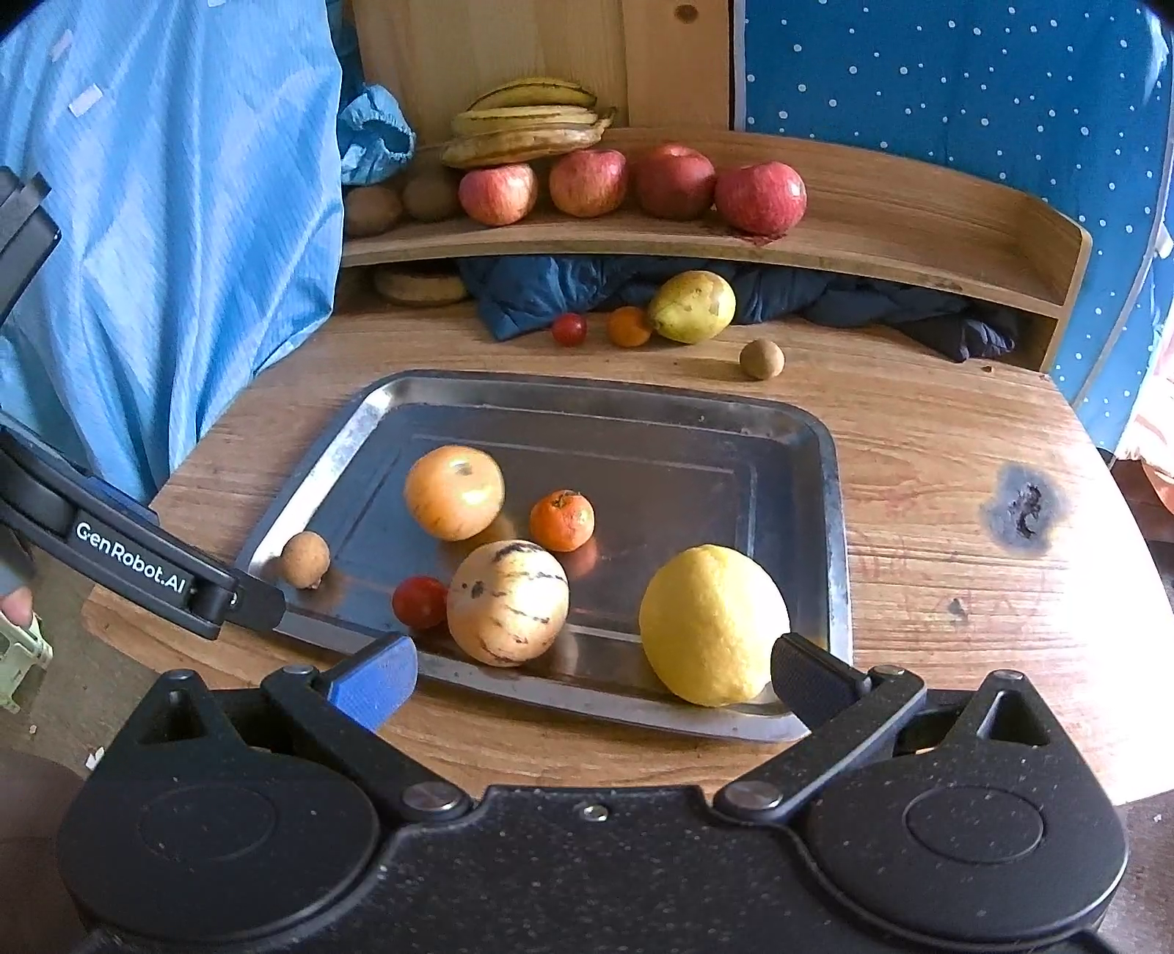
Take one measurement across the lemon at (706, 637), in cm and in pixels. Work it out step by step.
True size ≈ 5.7 cm
Endpoints: (683, 698), (740, 552)
Size in the image = sqrt((740 - 683)^2 + (698 - 552)^2) = 157 px
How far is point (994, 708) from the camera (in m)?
0.070
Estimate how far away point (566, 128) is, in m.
0.348
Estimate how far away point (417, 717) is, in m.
0.207
